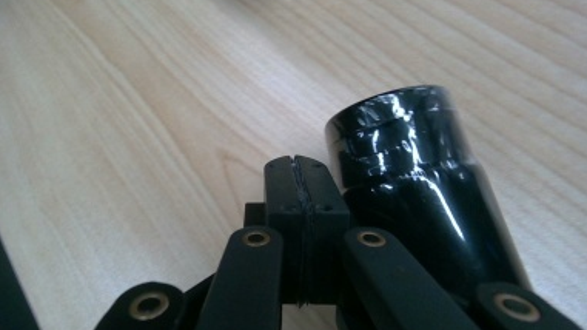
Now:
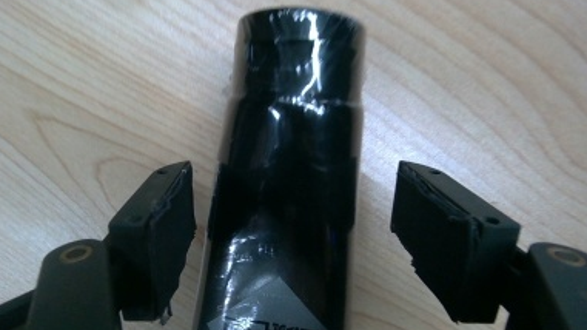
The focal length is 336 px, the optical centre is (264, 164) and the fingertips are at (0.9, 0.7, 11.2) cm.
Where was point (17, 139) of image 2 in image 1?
[205, 172]
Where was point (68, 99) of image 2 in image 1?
[255, 146]
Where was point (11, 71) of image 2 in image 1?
[215, 117]
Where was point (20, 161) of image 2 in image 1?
[202, 191]
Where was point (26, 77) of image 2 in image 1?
[226, 123]
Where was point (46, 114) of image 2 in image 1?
[234, 156]
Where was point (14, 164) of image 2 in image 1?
[197, 193]
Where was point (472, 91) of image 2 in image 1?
out of view
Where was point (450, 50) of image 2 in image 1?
out of view
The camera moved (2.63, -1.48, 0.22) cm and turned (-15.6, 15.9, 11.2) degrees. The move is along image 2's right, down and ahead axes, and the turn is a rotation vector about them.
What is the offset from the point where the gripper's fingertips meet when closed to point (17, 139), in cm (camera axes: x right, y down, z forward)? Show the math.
Match in image 1: (205, 172)
Lens distortion: small
Corrected for the turn = (205, 172) rotated by (15.6, -15.9, -11.2) degrees = (91, 98)
Shift in x = 91 - 17 = 74 px
Pixels from centre = 91 - 264 = -173 px
Depth = (focal length · move right - pixels from centre · move ahead) / shift = (336 · 2.63 - (-173) · 0.22) / 74 = (883.68 - (-38.06)) / 74 = 921.74 / 74 = 12.5 cm
Right of the camera = (x - centre x) · depth / focal length = (17 - 264) · 12.5 / 336 = -9.2 cm
Down from the camera = (y - centre y) · depth / focal length = (139 - 164) · 12.5 / 336 = -0.9 cm
Offset = (right, down, depth) - fingertips = (-9.2, -0.9, 12.5) - (0.9, 0.7, 11.2) = (-10.1, -1.6, 1.3) cm
Would the fingertips close on that exact spot? no
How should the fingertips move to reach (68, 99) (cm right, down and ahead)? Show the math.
Match in image 1: (255, 146)
Lens distortion: small
Corrected for the turn = (255, 146) rotated by (15.6, -15.9, -11.2) degrees = (142, 59)
Shift in x = 142 - 68 = 74 px
Pixels from centre = 142 - 264 = -122 px
Depth = (focal length · move right - pixels from centre · move ahead) / shift = (336 · 2.63 - (-122) · 0.22) / 74 = (883.68 - (-26.84)) / 74 = 910.52 / 74 = 12.3 cm
Right of the camera = (x - centre x) · depth / focal length = (68 - 264) · 12.3 / 336 = -7.2 cm
Down from the camera = (y - centre y) · depth / focal length = (99 - 164) · 12.3 / 336 = -2.4 cm
Offset = (right, down, depth) - fingertips = (-7.2, -2.4, 12.3) - (0.9, 0.7, 11.2) = (-8.1, -3.1, 1.1) cm
Would the fingertips close on that exact spot? no
